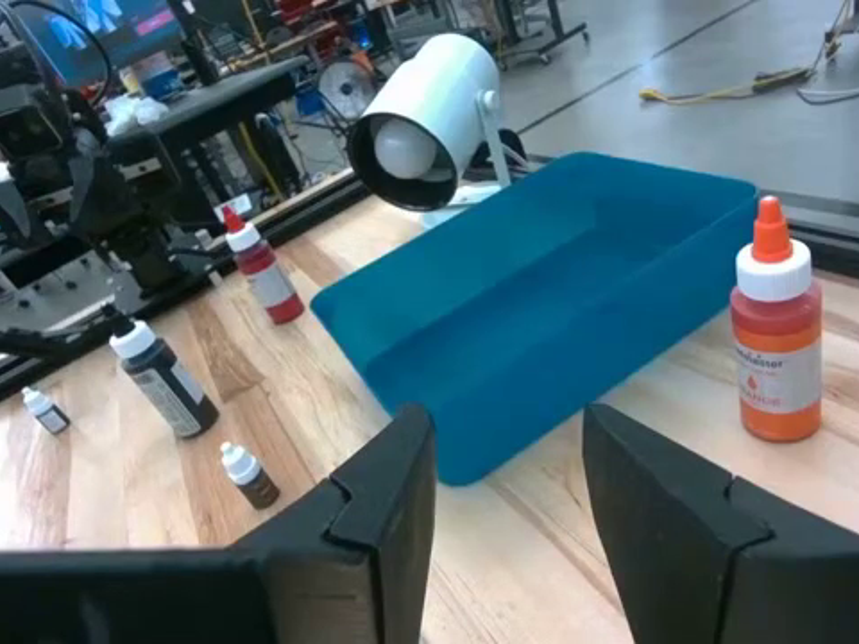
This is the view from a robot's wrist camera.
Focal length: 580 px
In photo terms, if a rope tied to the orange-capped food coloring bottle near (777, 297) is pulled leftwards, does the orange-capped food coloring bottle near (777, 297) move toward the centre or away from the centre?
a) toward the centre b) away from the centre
a
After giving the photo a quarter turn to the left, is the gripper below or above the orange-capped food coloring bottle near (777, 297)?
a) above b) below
b
